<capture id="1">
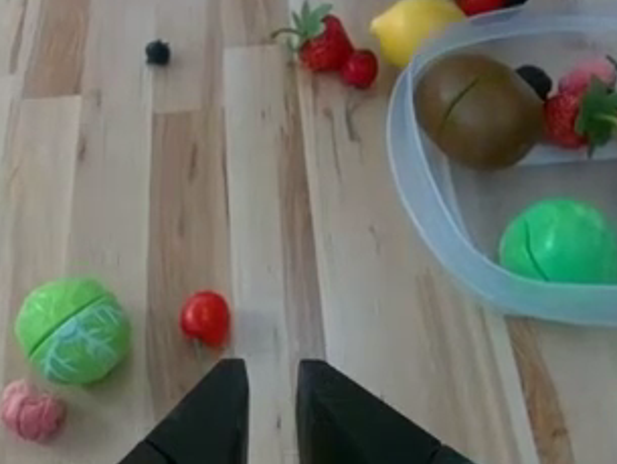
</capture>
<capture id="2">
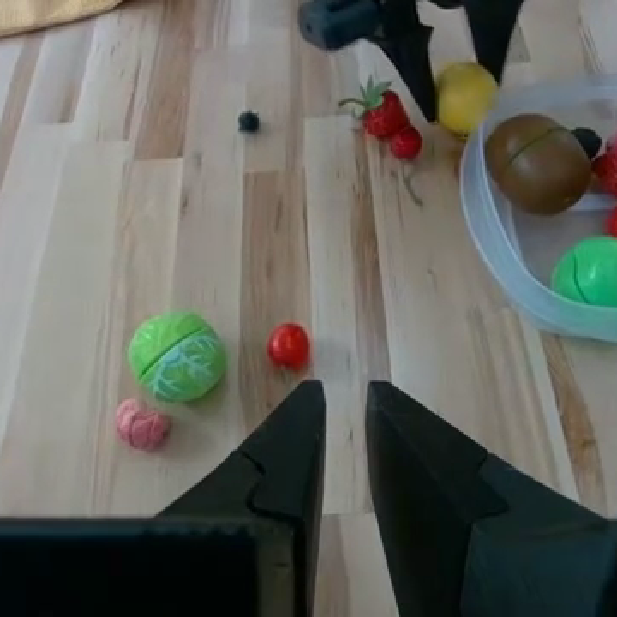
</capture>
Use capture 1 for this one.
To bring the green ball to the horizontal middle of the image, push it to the left.
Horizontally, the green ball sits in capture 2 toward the right.
